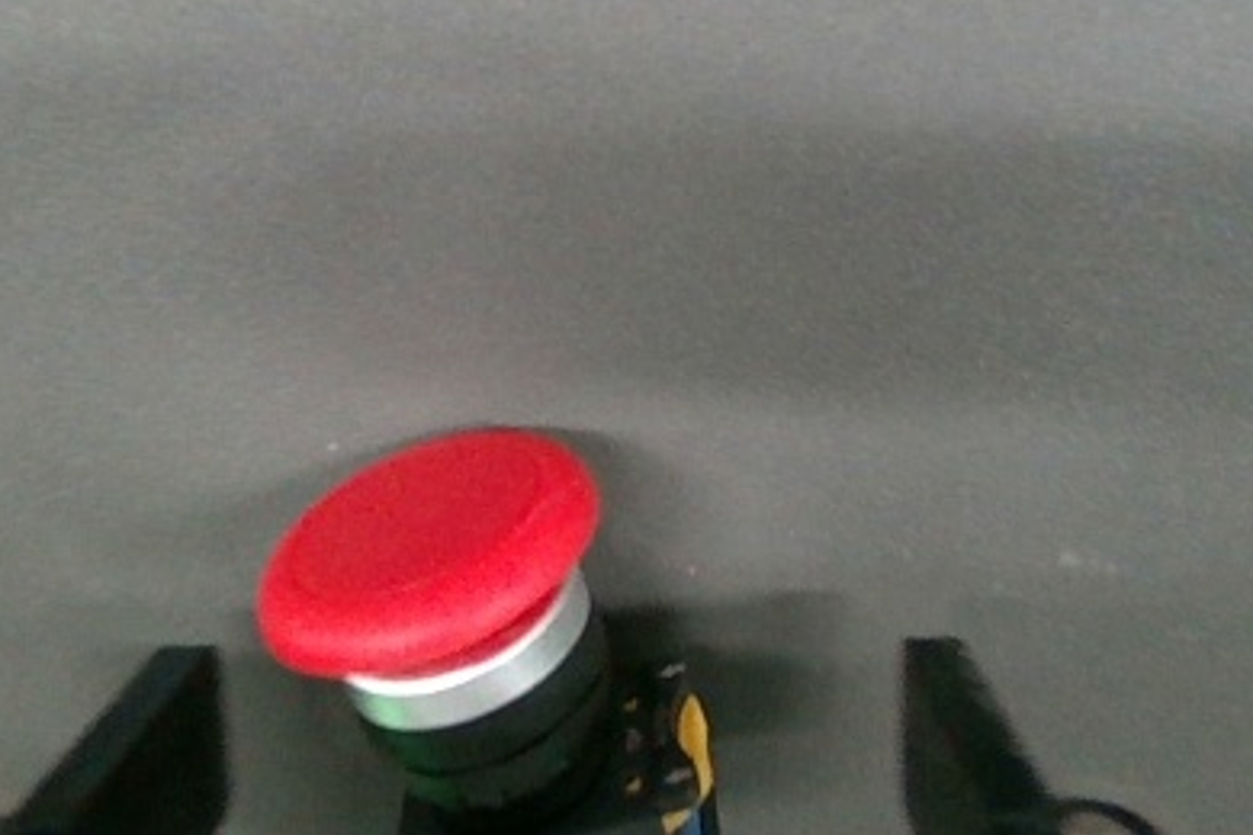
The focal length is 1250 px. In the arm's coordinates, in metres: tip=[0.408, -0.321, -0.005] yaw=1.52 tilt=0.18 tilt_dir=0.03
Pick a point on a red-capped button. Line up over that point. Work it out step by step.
Red-capped button: pixel (448, 544)
Spot straight below the gripper: (568, 731)
Gap right in the image ~ -0.011 m
Gap up in the image ~ 0.038 m
Image right, in the arm's axes = (cos(yaw), sin(yaw)) = (cos(1.52), sin(1.52)) = (0.051, 0.999)
Image up, in the arm's axes = (-sin(yaw), cos(yaw)) = (-0.999, 0.051)
Move = gap right * image right + gap up * image up = -0.011 * (0.051, 0.999) + 0.038 * (-0.999, 0.051) = (-0.039, -0.009) m
New position = tip + move = (0.408, -0.321) + (-0.039, -0.009) = (0.369, -0.330) m
Length of the move = sqrt((-0.039)**2 + (-0.009)**2) = 0.040 m
Already lined up (within 0.02 m)? 0.040 >= 0.02, so no
